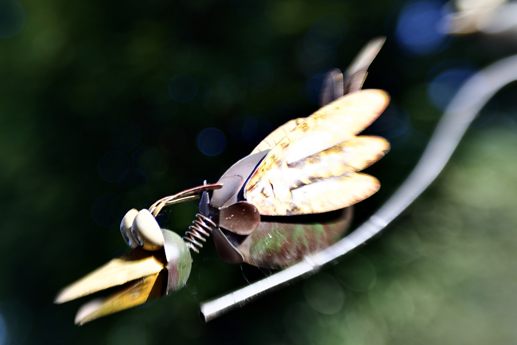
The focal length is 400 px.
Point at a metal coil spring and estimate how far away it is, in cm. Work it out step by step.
Position in the image: (198, 232)
Edges: (189, 247), (207, 217)
Apparent size = sqrt((207 - 189)^2 + (247 - 217)^2) = 35 px
Real size ≈ 2.4 cm
Distance = focal length * real size / apparent size = 400 * 2.4 / 35 = 27.4 cm
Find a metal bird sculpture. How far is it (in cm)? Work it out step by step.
Position in the image: (256, 200)
Edges: (75, 321), (387, 102)
Apparent size = sqrt((387 - 75)^2 + (321 - 102)^2) = 381 px
Real size ≈ 26.3 cm
Distance = focal length * real size / apparent size = 400 * 26.3 / 381 = 27.6 cm
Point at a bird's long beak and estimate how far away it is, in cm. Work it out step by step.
Position in the image: (123, 275)
Edges: (56, 303), (166, 262)
Apparent size = sqrt((166 - 56)^2 + (303 - 262)^2) = 117 px
Real size ≈ 7.1 cm
Distance = focal length * real size / apparent size = 400 * 7.1 / 117 = 24.3 cm
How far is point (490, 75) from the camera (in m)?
0.280
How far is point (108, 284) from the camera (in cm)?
22.9
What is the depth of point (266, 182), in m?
0.275
